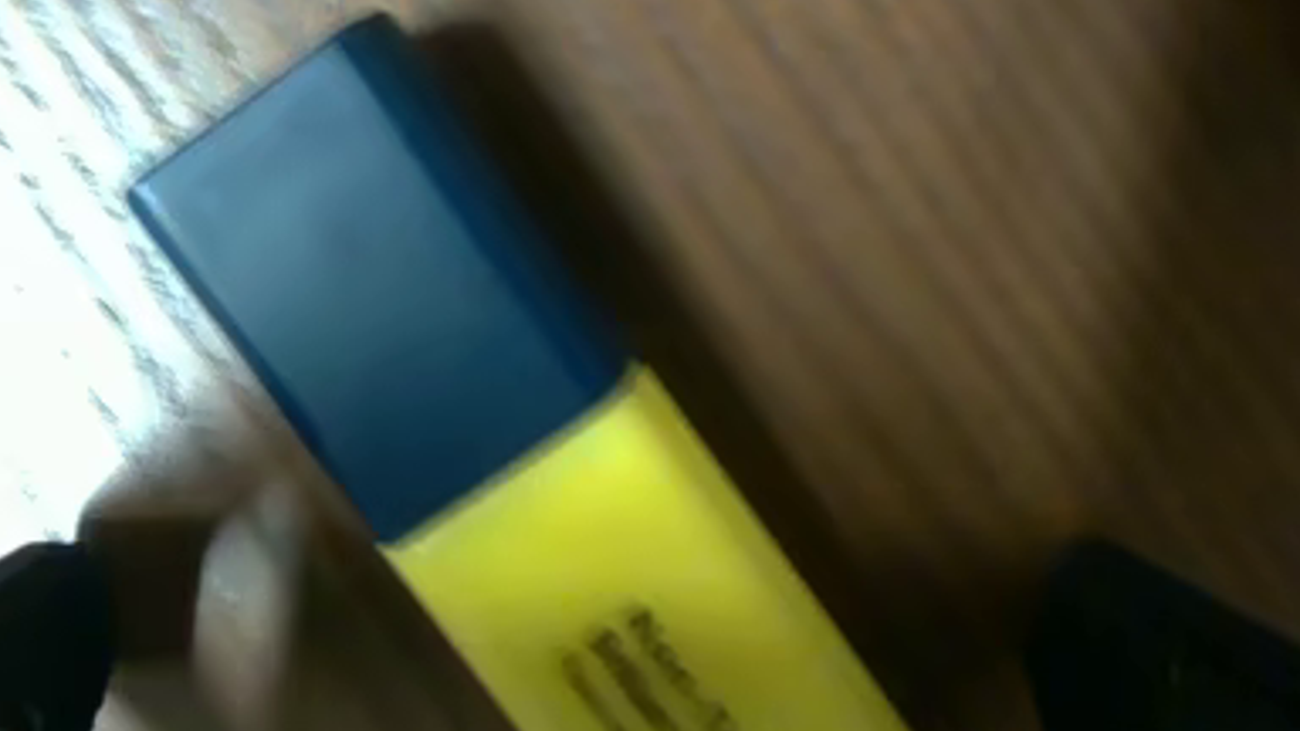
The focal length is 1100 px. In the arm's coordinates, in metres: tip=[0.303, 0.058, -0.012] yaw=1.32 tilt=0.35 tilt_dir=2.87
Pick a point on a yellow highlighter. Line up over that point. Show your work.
Yellow highlighter: at (631, 600)
Where the gripper would land: (549, 625)
Offset right in the picture ≈ 0.005 m
Offset up in the picture ≈ 0.009 m
Picture right, in the arm's axes = (cos(yaw), sin(yaw)) = (cos(1.32), sin(1.32)) = (0.248, 0.969)
Picture up, in the arm's axes = (-sin(yaw), cos(yaw)) = (-0.969, 0.248)
Move = offset right × picture right + offset up × picture up = 0.005 × (0.248, 0.969) + 0.009 × (-0.969, 0.248) = (-0.007, 0.007) m
Goal = tip + move = (0.303, 0.058) + (-0.007, 0.007) = (0.296, 0.065) m
Length of the move = √((-0.007)² + 0.007²) = 0.010 m
Lined up before the move (within 0.02 m)? 0.010 < 0.02, so yes
